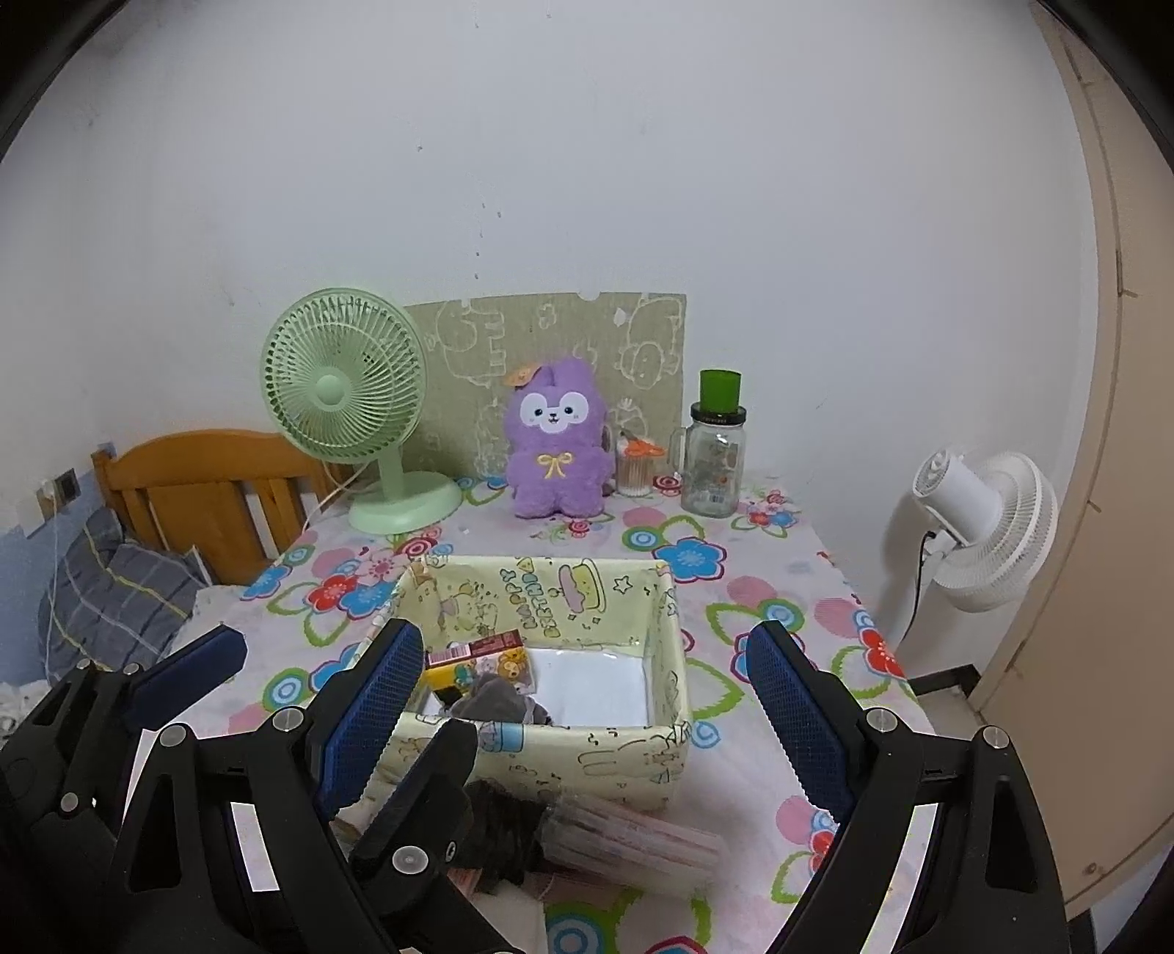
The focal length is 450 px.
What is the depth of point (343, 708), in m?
0.07
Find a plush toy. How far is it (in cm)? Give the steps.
Pixel: (560, 465)
Opposite edges: (509, 439), (603, 436)
Apparent size = √((603 − 509)² + (439 − 436)²) = 94 px
True size ≈ 12.5 cm
Distance = focal length × true size / apparent size = 450 × 12.5 / 94 = 59.8 cm
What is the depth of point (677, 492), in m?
0.65
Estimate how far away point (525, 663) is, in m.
0.31
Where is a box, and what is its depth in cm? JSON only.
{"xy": [564, 604], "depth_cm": 33.9}
